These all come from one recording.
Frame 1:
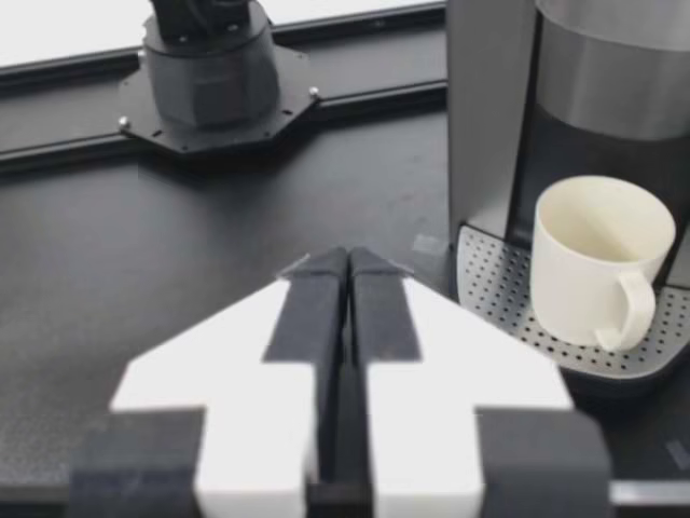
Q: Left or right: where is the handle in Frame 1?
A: Right.
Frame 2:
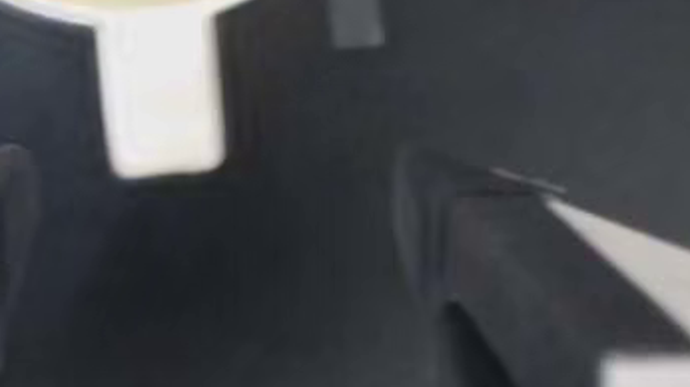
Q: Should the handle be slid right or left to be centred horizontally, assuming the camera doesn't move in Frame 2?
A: Right.
